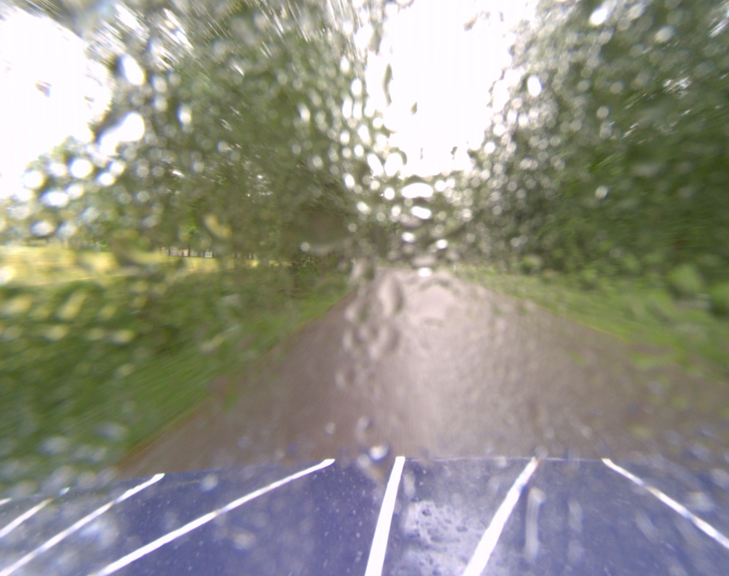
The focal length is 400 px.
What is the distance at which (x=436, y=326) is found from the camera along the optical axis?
9.07 m

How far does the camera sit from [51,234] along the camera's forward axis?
248 feet

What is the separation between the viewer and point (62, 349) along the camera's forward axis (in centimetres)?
637

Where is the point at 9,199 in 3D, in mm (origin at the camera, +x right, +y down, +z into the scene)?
(-57666, -14759, 71190)

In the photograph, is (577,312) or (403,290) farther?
(403,290)

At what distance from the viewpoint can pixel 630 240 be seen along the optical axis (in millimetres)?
19178

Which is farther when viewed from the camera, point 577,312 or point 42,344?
point 577,312

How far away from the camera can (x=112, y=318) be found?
7.99 metres

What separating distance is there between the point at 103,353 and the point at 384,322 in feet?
18.1

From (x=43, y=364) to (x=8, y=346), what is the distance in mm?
1165

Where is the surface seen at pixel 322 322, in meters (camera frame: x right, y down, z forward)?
(-1.00, 0.86, 10.59)

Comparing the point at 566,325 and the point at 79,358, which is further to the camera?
the point at 566,325

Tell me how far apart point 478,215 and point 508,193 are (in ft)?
12.5

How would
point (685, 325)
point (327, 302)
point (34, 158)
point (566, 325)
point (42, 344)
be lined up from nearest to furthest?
point (685, 325) → point (42, 344) → point (566, 325) → point (327, 302) → point (34, 158)

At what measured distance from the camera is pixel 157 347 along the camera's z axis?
7.15 m

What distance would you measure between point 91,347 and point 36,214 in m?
71.9

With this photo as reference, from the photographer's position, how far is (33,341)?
6.53m

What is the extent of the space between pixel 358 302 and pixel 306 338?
606 cm

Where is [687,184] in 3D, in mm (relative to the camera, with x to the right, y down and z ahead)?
(11541, -3635, 12974)

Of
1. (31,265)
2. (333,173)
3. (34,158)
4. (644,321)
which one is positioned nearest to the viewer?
(644,321)

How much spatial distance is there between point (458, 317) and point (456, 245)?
4441cm

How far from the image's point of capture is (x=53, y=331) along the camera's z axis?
22.4 ft

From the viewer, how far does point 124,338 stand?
6581 millimetres
